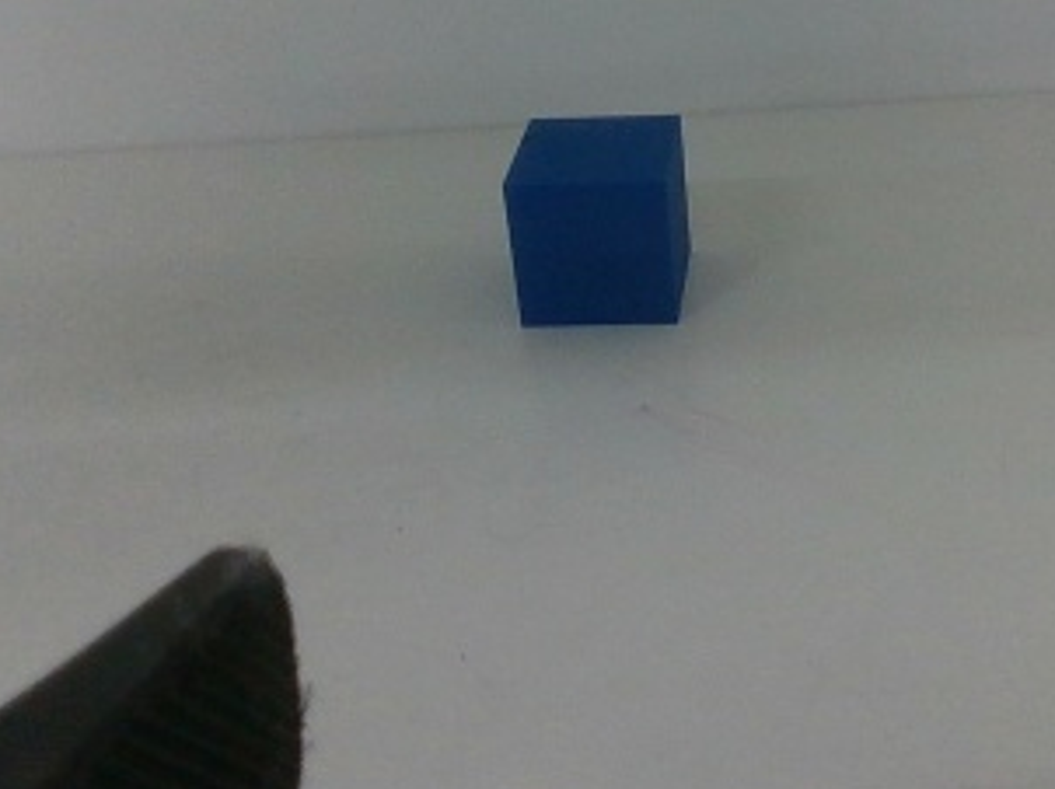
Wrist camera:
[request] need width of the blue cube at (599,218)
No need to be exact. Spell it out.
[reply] Fifty-five millimetres
